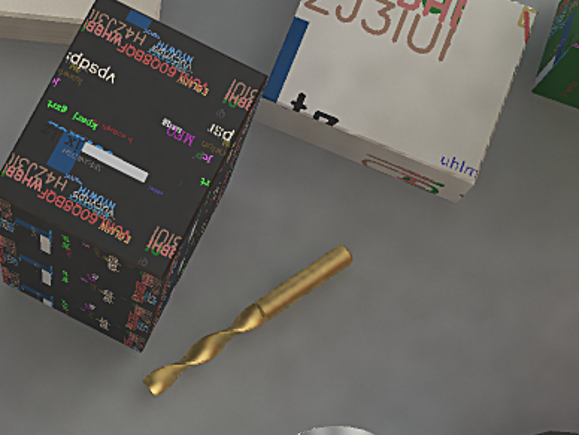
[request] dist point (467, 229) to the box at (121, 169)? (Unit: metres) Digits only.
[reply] 0.192
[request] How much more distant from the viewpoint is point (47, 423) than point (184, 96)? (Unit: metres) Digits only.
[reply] 0.105
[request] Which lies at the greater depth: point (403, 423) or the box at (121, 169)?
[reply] point (403, 423)
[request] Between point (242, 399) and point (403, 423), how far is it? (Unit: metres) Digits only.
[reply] 0.060
